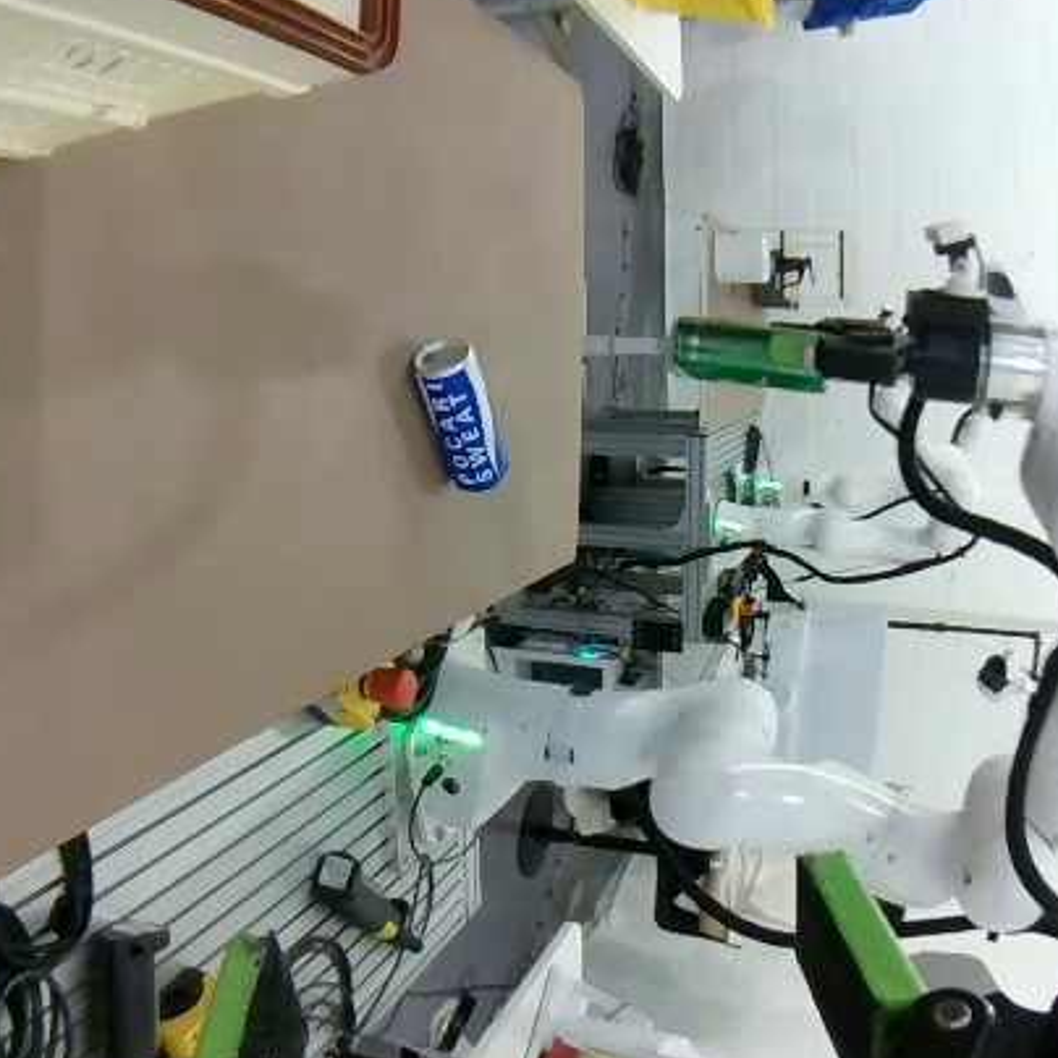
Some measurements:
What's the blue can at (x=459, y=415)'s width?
Looks like 53 mm.
